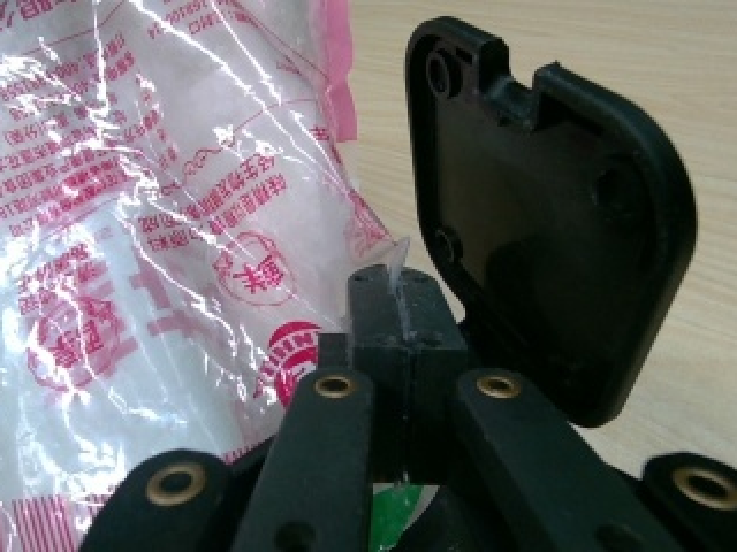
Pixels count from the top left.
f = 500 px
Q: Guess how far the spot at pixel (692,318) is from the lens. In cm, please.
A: 21.8 centimeters, roughly.
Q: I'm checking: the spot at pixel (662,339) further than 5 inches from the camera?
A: Yes
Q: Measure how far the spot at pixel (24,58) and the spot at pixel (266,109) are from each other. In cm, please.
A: roughly 8.3 centimeters
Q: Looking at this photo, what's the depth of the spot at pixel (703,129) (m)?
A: It's 0.288 meters away.
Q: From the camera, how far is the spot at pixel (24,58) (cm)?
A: Maybe 15.5 centimeters.
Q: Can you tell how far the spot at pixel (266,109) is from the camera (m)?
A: Looks like 0.149 meters.
